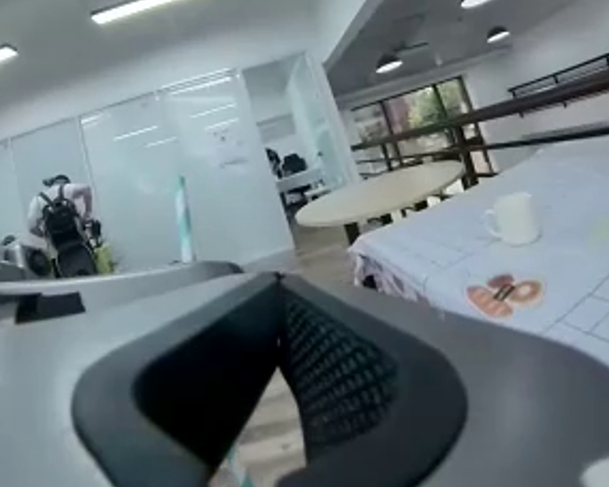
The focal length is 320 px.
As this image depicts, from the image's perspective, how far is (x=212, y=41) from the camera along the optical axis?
130.70 inches

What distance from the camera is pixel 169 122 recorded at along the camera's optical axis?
3.502 metres

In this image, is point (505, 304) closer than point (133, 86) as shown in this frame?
Yes

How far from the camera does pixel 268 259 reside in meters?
4.019

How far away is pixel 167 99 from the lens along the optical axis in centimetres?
342.6

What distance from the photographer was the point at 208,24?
10.668ft

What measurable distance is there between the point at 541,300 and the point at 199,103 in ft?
12.675

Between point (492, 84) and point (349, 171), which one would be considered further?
point (492, 84)

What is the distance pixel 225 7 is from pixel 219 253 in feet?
10.260

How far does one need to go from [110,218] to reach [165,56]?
7.073ft

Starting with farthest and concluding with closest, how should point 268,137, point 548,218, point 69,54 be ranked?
point 268,137 → point 69,54 → point 548,218

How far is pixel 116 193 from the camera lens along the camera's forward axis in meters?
3.596

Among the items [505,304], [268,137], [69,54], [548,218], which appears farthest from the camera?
[268,137]

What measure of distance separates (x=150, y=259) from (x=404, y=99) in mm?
5651

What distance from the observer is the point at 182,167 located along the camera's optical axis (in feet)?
11.991

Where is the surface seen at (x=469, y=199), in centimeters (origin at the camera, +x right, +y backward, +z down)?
(55.3, -104.6, -11.9)

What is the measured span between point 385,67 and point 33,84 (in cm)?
574.5

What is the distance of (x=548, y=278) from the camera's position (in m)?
0.504

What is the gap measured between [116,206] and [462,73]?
6.974 metres

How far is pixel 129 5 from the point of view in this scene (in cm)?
204.0

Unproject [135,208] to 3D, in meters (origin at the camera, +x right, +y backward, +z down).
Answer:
(-2.033, -3.673, -0.327)

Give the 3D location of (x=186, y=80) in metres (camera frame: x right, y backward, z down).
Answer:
(-1.443, -3.395, -1.905)

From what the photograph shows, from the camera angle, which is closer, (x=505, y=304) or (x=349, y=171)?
(x=505, y=304)
